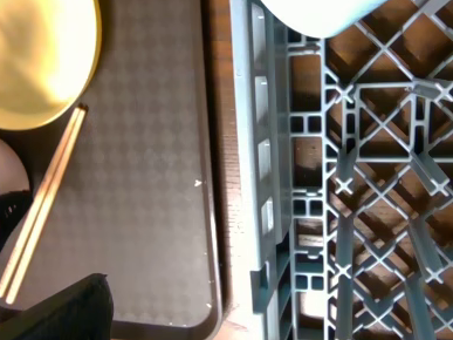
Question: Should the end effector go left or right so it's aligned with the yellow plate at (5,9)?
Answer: Left, I think.

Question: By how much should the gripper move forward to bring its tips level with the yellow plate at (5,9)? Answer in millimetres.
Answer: The yellow plate at (5,9) is 280 millimetres ahead.

